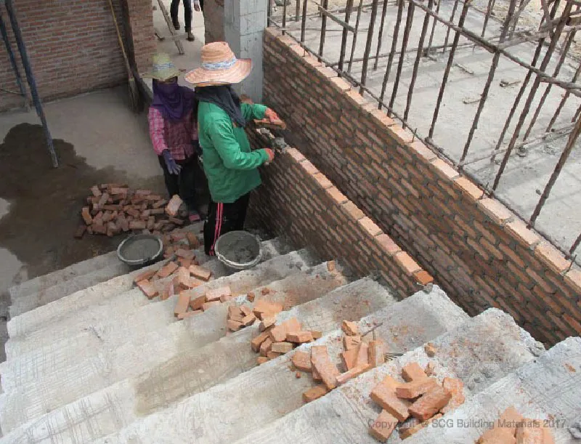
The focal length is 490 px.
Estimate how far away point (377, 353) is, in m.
3.13
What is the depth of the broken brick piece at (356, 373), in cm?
293.2
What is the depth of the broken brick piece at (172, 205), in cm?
542.2
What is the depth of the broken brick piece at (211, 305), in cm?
416.0
